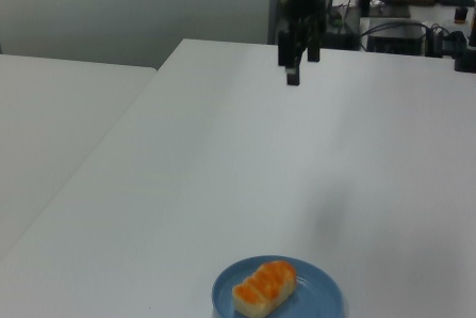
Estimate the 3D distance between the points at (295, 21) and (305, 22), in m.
0.03
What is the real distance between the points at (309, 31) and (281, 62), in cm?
6.8
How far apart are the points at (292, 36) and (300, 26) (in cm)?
3.5
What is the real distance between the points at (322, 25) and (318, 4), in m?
0.10
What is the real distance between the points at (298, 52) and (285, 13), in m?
0.07
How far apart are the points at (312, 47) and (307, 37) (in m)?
0.09
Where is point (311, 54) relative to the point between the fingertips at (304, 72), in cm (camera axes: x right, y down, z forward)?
1.9, -3.5, 2.1
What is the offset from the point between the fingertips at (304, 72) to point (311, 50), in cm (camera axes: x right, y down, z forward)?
1.7, -4.2, 1.6
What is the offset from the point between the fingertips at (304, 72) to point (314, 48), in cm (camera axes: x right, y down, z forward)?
2.1, -4.4, 1.0
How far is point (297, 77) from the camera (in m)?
1.10
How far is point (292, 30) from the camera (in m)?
1.05
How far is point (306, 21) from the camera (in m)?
1.07
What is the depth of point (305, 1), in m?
1.03
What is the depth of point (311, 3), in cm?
103.3
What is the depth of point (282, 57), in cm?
106.9
